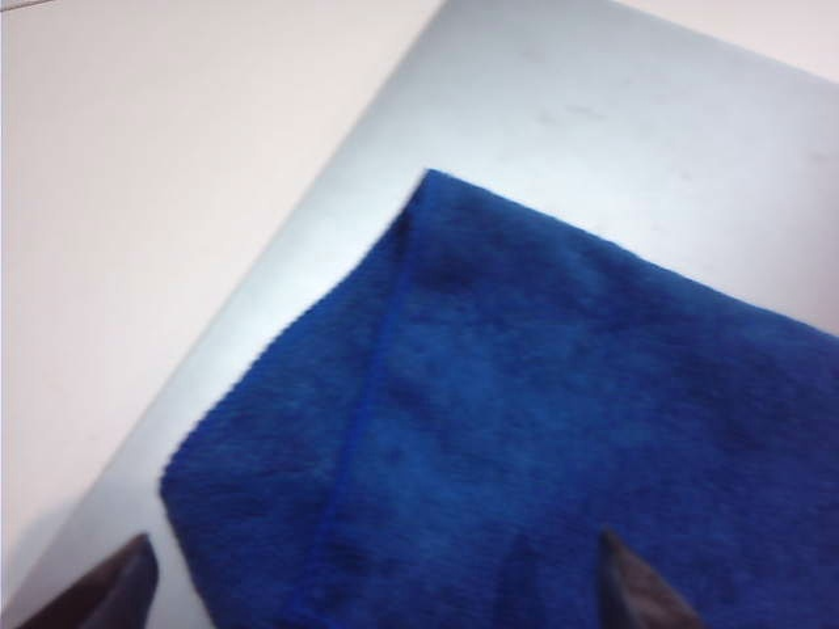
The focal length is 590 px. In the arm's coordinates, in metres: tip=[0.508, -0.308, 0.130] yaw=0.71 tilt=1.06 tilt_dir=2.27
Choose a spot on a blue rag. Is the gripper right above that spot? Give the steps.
Blue rag: pixel (507, 389)
Going straight down, the gripper lands at: (380, 592)
Gap right in the image ~ 0.030 m
Gap up in the image ~ 0.051 m
Image right, in the arm's axes = (cos(yaw), sin(yaw)) = (cos(0.71), sin(0.71)) = (0.758, 0.652)
Image up, in the arm's axes = (-sin(yaw), cos(yaw)) = (-0.652, 0.758)
Move = gap right * image right + gap up * image up = 0.030 * (0.758, 0.652) + 0.051 * (-0.652, 0.758) = (-0.011, 0.058) m
Goal = tip + move = (0.508, -0.308) + (-0.011, 0.058) = (0.497, -0.250) m
Distance to move = sqrt((-0.011)**2 + 0.058**2) = 0.059 m
Lined up (within 0.02 m)? 0.059 >= 0.02, so no
